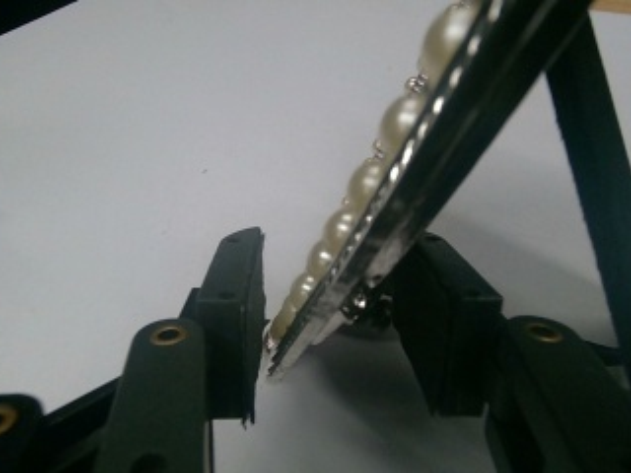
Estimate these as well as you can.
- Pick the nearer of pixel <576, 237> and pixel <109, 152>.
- Pixel <576, 237>.
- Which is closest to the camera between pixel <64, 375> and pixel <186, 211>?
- Pixel <64, 375>.
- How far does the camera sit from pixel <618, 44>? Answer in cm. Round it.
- 27 cm.
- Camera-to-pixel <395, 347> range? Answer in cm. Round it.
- 15 cm.
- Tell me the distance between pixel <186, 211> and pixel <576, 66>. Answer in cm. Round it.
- 17 cm.
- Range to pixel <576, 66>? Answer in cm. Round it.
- 7 cm.
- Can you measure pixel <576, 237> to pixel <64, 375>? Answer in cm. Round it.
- 20 cm.
